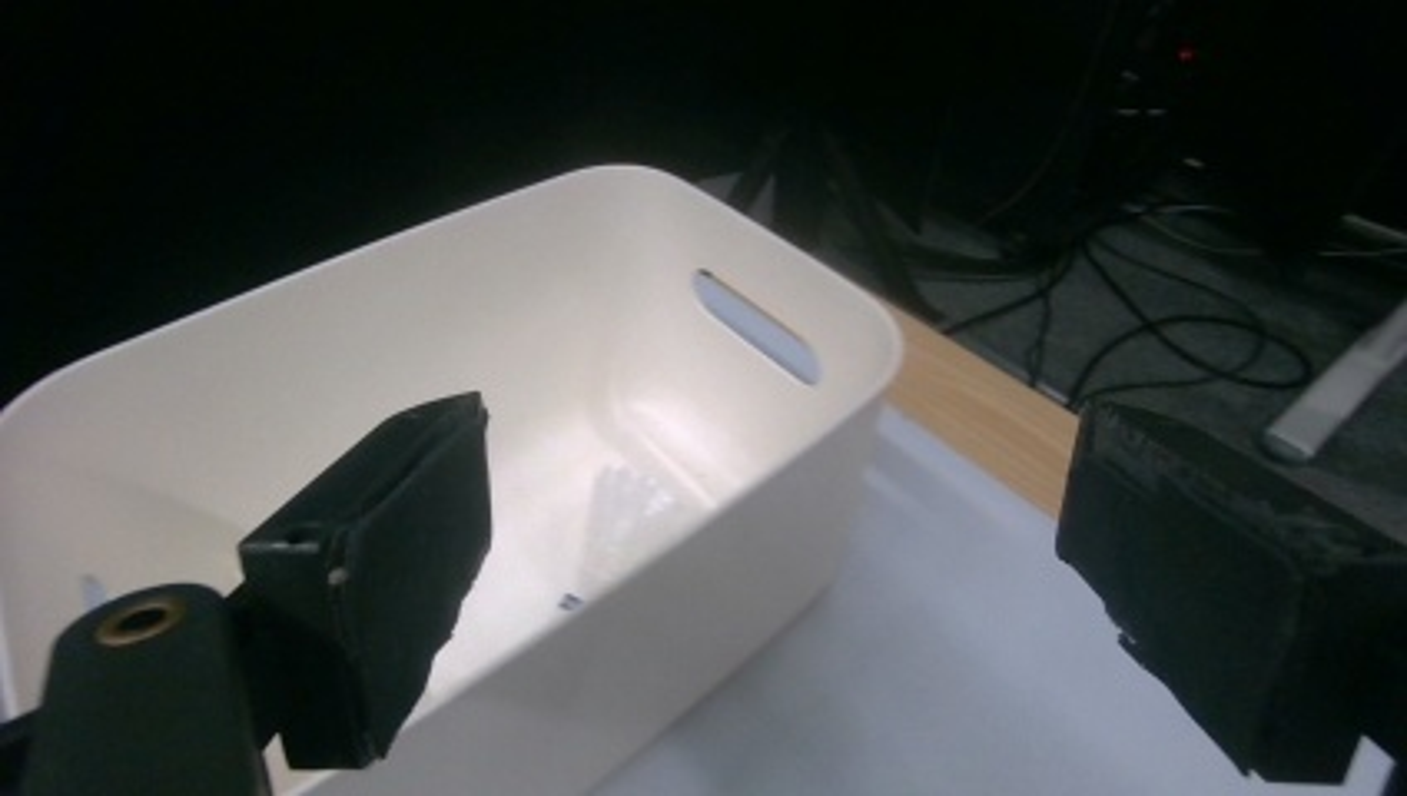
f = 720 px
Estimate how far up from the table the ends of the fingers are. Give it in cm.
About 22.3 centimetres.
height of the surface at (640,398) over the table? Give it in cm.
About 2.6 centimetres.
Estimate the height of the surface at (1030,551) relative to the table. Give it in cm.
About 0.0 centimetres.
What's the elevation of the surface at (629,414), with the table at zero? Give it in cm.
About 1.7 centimetres.
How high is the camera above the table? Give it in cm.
About 30.6 centimetres.
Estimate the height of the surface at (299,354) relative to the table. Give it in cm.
About 12.5 centimetres.
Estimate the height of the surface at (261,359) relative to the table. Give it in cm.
About 12.9 centimetres.
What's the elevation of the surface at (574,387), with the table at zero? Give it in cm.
About 3.7 centimetres.
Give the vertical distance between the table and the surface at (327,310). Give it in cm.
About 13.9 centimetres.
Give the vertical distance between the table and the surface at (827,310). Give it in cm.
About 13.7 centimetres.
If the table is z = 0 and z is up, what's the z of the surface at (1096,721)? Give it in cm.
About 0.0 centimetres.
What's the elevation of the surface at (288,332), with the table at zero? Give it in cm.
About 13.6 centimetres.
